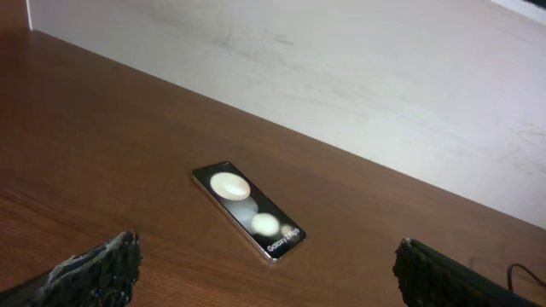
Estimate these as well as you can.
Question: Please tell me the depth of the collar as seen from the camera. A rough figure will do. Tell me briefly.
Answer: I'd need a view that shows the collar, and this one doesn't.

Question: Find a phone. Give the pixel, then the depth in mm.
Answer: (248, 211), 357 mm

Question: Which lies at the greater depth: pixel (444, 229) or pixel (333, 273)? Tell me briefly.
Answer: The more distant is pixel (444, 229).

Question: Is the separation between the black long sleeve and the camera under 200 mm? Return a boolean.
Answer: This photo doesn't show any black long sleeve.

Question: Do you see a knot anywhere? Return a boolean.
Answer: False

